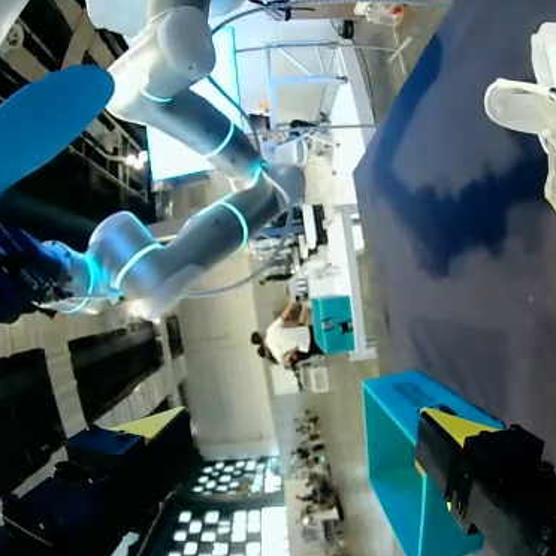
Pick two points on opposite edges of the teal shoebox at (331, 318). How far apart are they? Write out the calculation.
Real size ≈ 29.3 cm
Edges: (329, 296), (335, 352)
Size in pixels = √((335 - 329)² + (352 - 296)²) = 56 px
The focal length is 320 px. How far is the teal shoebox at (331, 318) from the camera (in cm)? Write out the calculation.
Depth = focal length · real size / size in pixels = 320 · 29.3 / 56 = 167.4 cm
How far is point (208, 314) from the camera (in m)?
7.700
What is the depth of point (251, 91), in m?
3.128
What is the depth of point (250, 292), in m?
7.542
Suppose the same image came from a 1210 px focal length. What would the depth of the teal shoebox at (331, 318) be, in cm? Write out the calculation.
Depth = focal length · real size / size in pixels = 1210 · 29.3 / 56 = 633.1 cm
